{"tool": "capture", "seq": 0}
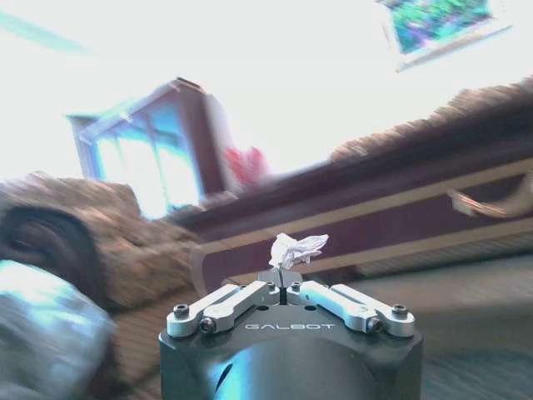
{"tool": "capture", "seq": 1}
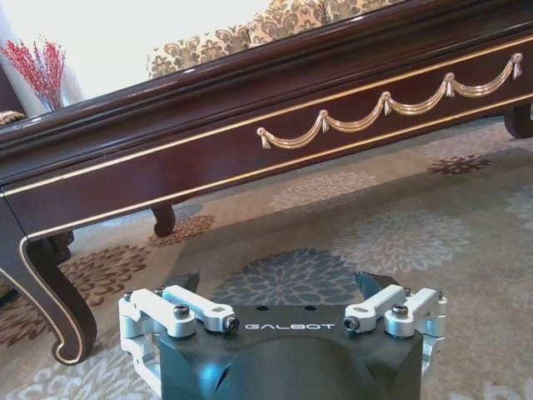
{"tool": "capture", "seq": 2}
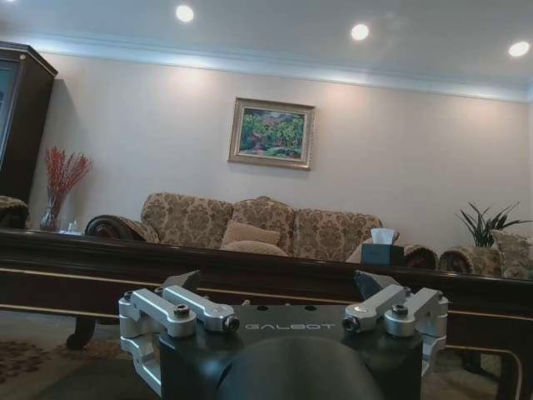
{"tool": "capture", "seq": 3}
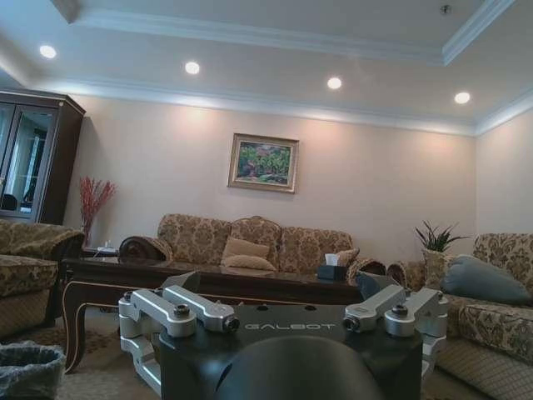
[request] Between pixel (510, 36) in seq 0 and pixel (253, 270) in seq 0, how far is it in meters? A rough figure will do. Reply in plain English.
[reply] They're about 2.3 m apart.
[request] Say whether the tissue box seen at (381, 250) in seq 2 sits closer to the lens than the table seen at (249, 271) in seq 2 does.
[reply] No
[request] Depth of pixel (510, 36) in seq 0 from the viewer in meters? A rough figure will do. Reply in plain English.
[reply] It's about 1.9 m away.
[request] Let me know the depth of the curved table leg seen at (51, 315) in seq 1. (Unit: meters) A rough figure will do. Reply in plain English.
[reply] It's about 0.7 m away.
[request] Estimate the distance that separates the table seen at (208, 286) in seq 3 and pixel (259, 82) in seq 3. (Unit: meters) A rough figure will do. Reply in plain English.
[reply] Best guess: 2.8 m.
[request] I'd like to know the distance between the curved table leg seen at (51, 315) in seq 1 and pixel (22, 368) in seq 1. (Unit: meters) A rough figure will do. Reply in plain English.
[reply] 0.2 m
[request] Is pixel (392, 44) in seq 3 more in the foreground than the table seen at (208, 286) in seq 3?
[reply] No
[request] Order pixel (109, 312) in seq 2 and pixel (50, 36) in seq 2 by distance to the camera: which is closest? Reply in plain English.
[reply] That's pixel (109, 312) in seq 2.
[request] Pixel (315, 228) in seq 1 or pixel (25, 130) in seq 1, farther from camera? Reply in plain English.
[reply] Probably pixel (315, 228) in seq 1.
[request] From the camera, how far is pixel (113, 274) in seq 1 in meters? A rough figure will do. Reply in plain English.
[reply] Pixel (113, 274) in seq 1 sits about 1.2 m away.
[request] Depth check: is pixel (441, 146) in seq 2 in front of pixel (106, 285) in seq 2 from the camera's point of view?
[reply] No
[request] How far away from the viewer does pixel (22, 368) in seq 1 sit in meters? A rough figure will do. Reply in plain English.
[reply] The depth is 0.8 m.
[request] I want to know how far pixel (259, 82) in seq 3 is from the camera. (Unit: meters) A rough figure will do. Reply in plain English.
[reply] Close to 3.7 m.
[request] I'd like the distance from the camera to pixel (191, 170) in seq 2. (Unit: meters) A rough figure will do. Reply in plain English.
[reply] Depth: 3.1 m.
